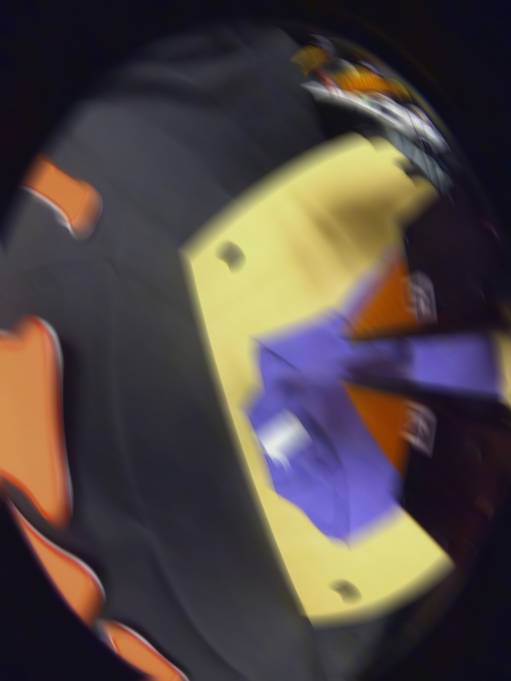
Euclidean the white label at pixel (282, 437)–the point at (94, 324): 40.8cm
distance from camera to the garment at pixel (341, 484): 33.6cm
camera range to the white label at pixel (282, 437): 41.2cm
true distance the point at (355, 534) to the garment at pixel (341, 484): 14.1cm
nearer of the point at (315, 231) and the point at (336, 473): the point at (336, 473)
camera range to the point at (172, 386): 34.1cm
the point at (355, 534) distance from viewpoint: 29.1cm
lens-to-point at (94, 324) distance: 20.9cm
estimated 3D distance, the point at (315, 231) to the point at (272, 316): 21.9cm
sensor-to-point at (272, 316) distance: 47.5cm
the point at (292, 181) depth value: 50.9cm
